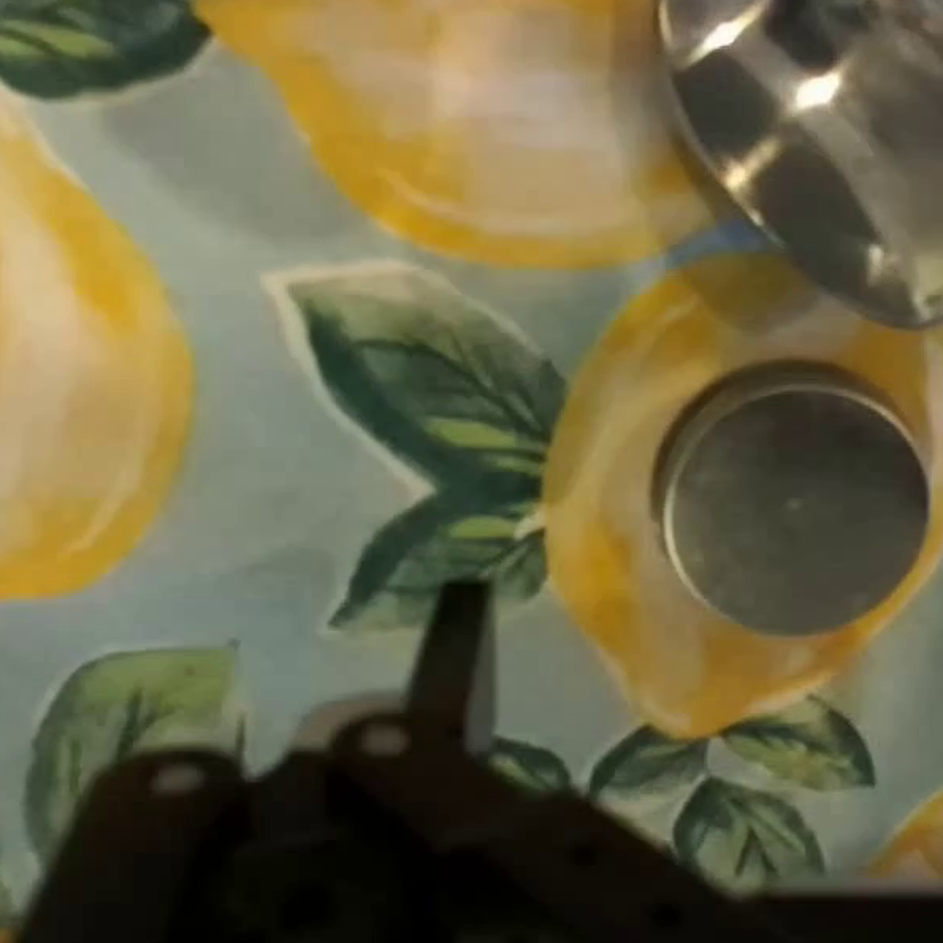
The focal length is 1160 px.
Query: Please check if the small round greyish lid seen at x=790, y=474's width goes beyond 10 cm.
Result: no
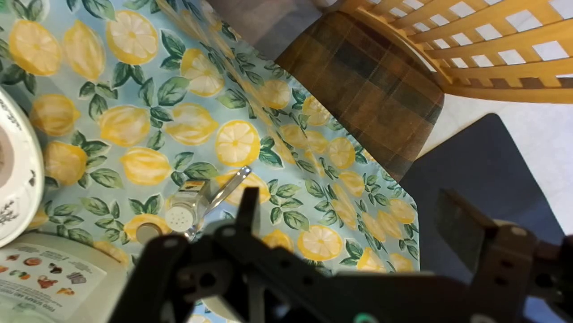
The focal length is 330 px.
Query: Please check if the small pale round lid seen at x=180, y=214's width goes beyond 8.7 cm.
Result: no
